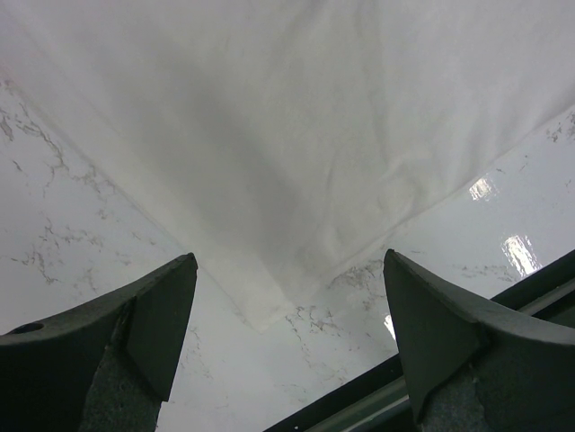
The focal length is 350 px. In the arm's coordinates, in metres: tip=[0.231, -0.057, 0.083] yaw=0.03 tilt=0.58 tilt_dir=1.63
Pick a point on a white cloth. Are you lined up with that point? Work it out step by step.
White cloth: at (278, 132)
Spot straight below the gripper: (292, 212)
Offset right in the picture ≈ -0.008 m
Offset up in the picture ≈ 0.049 m
Picture right, in the arm's axes = (cos(yaw), sin(yaw)) = (cos(0.03), sin(0.03)) = (1.000, 0.030)
Picture up, in the arm's axes = (-sin(yaw), cos(yaw)) = (-0.030, 1.000)
Move = offset right * picture right + offset up * picture up = -0.008 * (1.000, 0.030) + 0.049 * (-0.030, 1.000) = (-0.009, 0.049) m
Target = tip + move = (0.231, -0.057) + (-0.009, 0.049) = (0.222, -0.008) m
Length of the move = sqrt((-0.009)^2 + 0.049^2) = 0.050 m
Lined up (within 0.02 m)? 0.050 >= 0.02, so no
